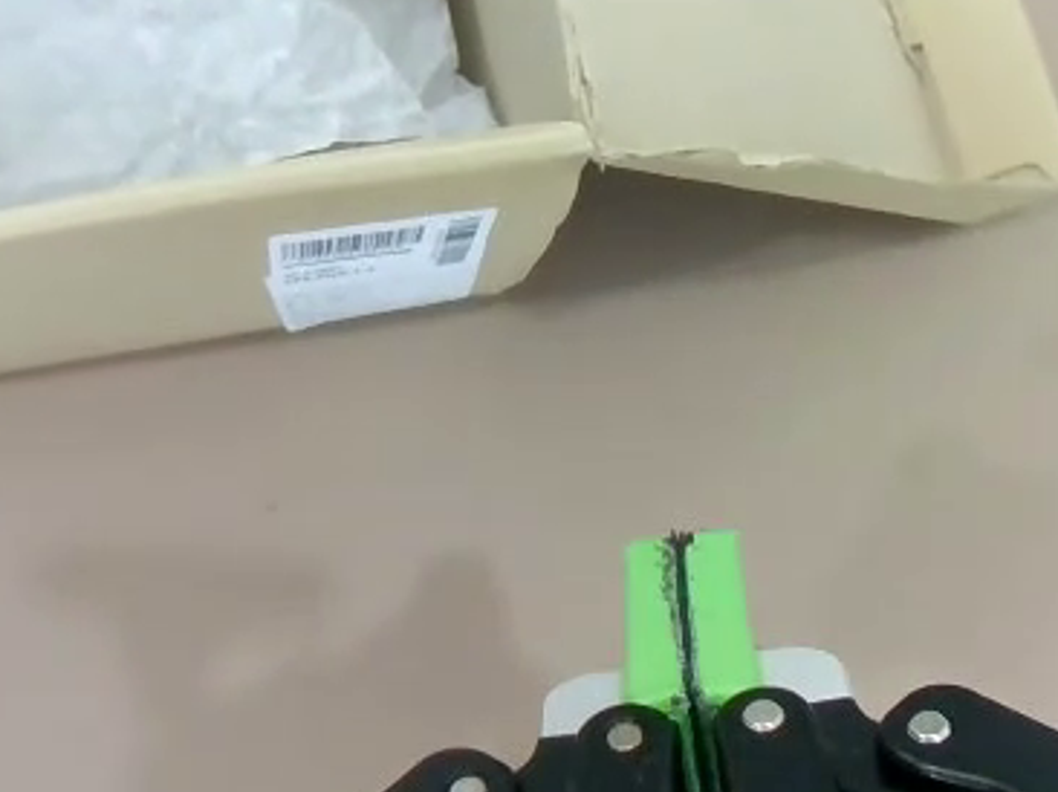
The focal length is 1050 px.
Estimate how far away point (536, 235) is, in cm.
24.7
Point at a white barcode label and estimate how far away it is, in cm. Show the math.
Position in the image: (371, 270)
Endpoints: (267, 285), (482, 257)
Apparent size = √((482 - 267)² + (285 - 257)²) = 217 px
Physical size ≈ 5.1 cm
Depth = focal length × physical size / apparent size = 1050 × 5.1 / 217 = 24.7 cm
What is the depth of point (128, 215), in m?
0.179
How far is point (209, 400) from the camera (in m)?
0.288
